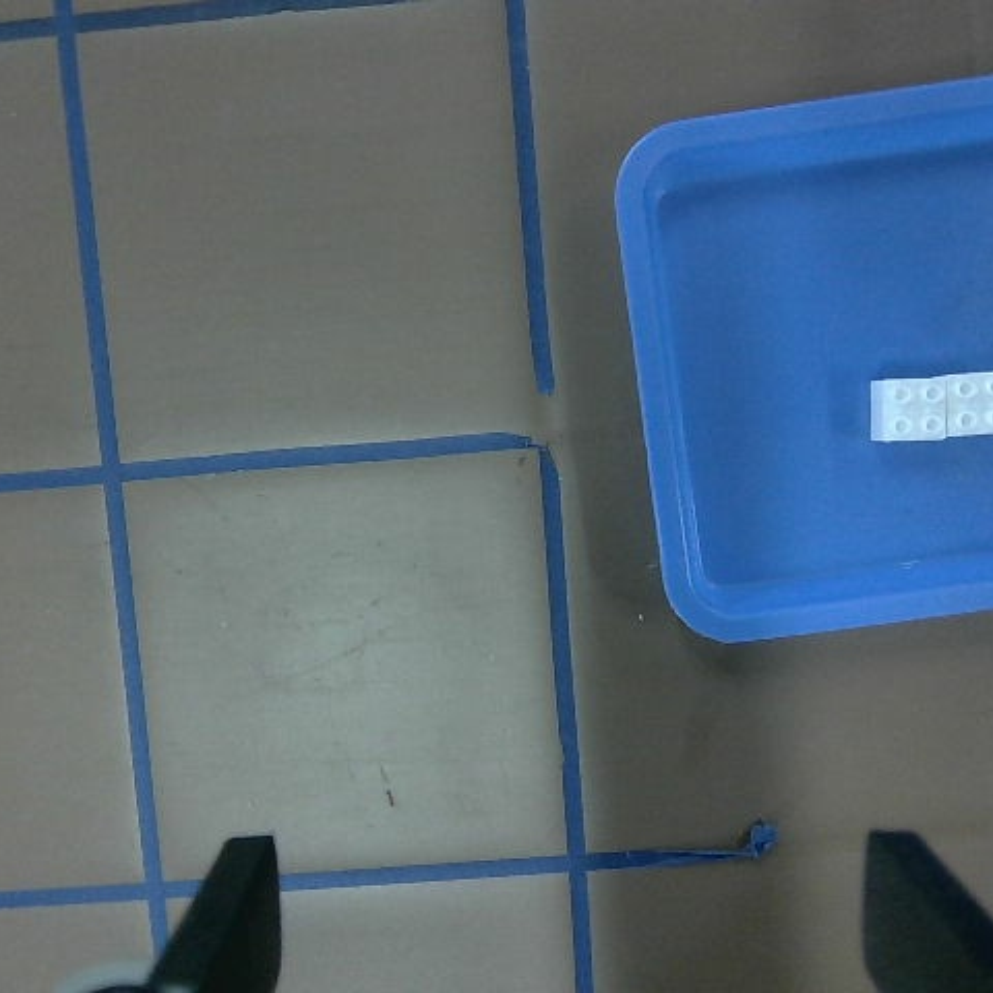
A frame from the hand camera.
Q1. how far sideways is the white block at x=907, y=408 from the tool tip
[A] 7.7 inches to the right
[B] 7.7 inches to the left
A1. [A] 7.7 inches to the right

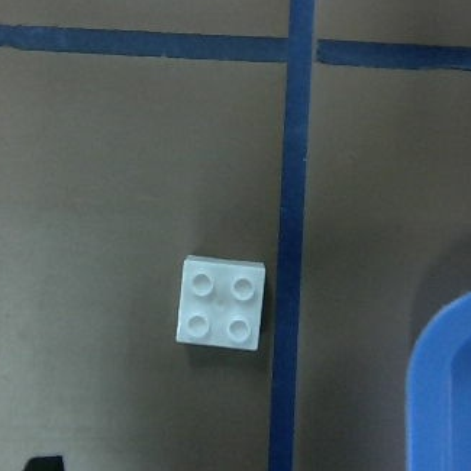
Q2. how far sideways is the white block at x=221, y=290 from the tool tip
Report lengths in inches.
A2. 0.5 inches to the left

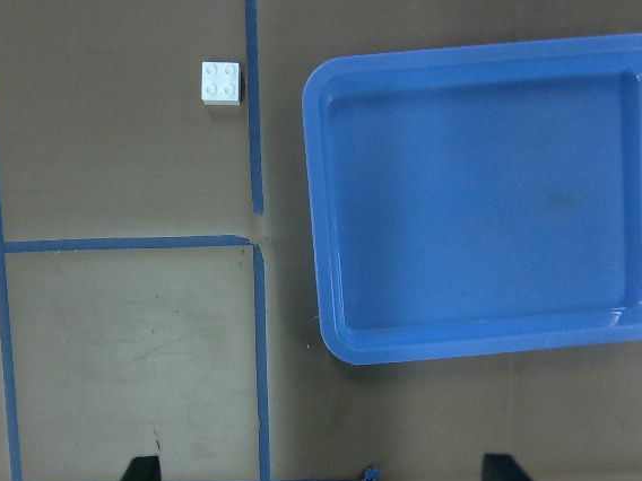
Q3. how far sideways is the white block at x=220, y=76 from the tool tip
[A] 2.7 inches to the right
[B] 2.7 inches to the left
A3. [B] 2.7 inches to the left

